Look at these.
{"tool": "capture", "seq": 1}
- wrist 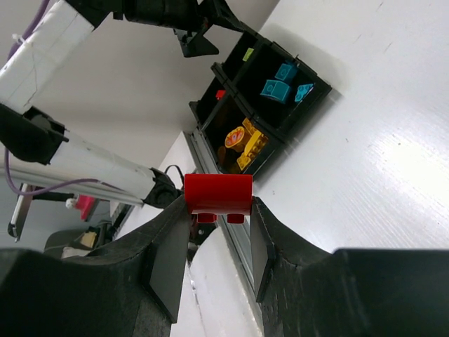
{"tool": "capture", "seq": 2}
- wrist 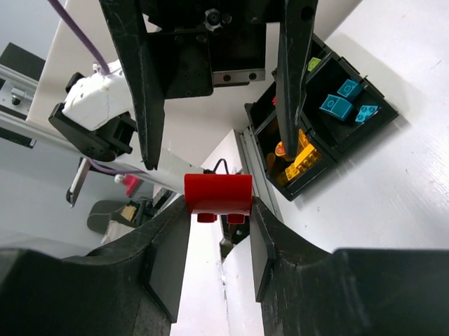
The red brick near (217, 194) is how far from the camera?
5.0 in.
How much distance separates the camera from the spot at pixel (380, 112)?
17.0 in.
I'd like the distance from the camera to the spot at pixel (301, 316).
2.1 in.
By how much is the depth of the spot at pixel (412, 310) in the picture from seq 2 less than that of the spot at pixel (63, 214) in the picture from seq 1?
100.6 in.
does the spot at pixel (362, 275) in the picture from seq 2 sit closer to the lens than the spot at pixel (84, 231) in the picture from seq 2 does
Yes.
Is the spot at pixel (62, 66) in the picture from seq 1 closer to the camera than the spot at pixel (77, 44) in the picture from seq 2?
Yes.
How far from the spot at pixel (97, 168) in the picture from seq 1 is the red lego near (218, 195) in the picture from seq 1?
18.1 in.
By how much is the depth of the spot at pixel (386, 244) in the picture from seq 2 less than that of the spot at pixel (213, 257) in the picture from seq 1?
7.9 in.
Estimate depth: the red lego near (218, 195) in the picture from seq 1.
5.0 in.
